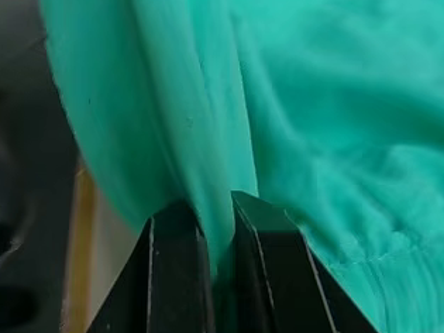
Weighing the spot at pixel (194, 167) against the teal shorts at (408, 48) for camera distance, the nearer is the spot at pixel (194, 167).
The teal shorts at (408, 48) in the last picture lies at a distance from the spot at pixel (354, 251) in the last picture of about 10.5 cm.
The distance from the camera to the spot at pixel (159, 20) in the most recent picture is 8.6 cm.
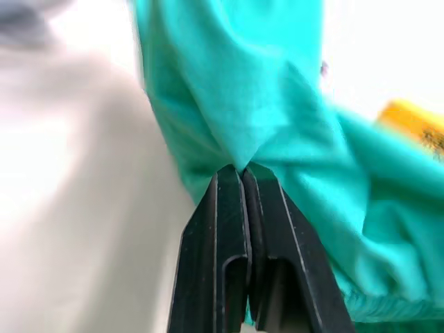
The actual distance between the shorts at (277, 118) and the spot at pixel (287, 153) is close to 1.4 cm.
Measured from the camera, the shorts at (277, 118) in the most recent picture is 9.0 cm away.
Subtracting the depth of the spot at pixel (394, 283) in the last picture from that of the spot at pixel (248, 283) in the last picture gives -2.9 cm.
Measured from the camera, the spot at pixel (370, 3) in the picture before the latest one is 22.6 cm away.
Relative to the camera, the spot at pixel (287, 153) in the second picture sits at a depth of 9.7 cm.
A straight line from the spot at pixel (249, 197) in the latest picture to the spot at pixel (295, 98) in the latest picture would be 4.0 cm long.
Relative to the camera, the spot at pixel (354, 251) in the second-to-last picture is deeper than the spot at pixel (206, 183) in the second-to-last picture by 4.0 cm.
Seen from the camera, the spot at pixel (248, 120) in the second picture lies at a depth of 8.4 cm.
